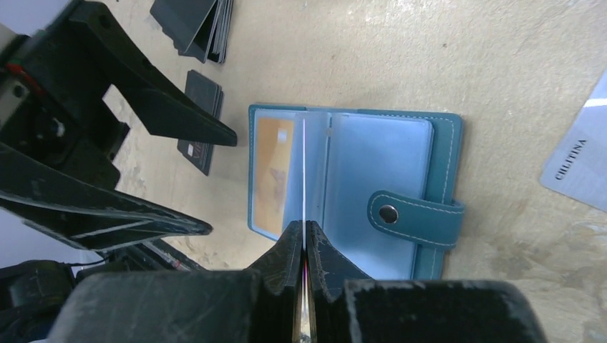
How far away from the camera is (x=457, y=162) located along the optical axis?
0.151 meters

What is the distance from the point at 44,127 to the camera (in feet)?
0.578

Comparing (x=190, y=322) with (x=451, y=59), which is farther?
(x=451, y=59)

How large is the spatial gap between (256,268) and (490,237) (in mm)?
120

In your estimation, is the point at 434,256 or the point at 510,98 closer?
the point at 510,98

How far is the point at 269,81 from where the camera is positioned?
236 millimetres

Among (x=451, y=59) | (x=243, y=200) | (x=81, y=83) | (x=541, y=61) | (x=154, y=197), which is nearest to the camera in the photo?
(x=541, y=61)

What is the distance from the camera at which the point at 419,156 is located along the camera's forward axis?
0.156 m

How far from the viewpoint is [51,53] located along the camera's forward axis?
16.7cm

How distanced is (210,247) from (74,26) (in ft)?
0.710

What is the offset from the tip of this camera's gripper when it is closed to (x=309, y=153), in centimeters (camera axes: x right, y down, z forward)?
(0.2, -3.9, 3.0)

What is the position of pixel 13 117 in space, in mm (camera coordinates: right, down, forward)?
(-154, -30, 160)

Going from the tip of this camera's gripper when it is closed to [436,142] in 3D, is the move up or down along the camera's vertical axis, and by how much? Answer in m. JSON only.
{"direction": "up", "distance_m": 0.043}

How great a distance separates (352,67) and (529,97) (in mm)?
94

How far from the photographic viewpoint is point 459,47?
0.487ft

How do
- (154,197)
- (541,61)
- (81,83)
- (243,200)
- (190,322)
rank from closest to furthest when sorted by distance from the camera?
(190,322)
(541,61)
(81,83)
(243,200)
(154,197)

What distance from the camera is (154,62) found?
0.358 metres

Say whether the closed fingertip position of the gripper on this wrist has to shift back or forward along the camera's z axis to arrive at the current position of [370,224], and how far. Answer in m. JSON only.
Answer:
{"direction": "forward", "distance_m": 0.029}

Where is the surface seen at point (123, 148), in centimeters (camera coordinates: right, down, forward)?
(-26.9, -4.0, 44.7)

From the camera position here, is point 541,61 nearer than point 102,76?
Yes

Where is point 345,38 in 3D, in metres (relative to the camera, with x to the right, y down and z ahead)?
(0.022, -0.084, 0.189)

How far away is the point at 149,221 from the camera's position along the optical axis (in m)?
0.190

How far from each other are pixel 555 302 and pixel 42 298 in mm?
458

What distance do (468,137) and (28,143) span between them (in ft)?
0.764

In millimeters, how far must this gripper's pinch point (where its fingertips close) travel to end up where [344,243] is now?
51

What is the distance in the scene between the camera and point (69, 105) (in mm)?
181

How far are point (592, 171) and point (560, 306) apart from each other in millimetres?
60
